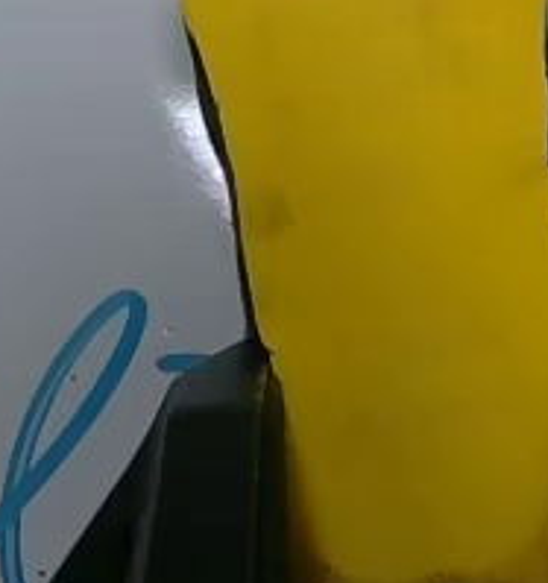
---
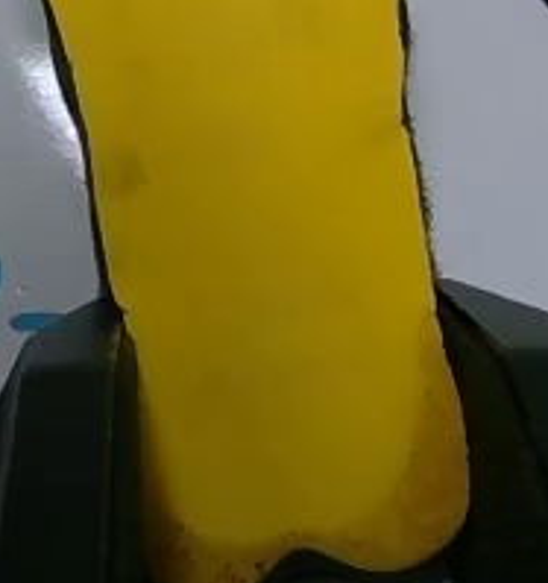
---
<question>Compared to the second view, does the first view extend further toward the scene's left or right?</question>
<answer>Left.</answer>
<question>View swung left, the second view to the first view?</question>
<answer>Yes.</answer>
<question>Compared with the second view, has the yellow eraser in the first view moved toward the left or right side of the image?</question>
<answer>Right.</answer>
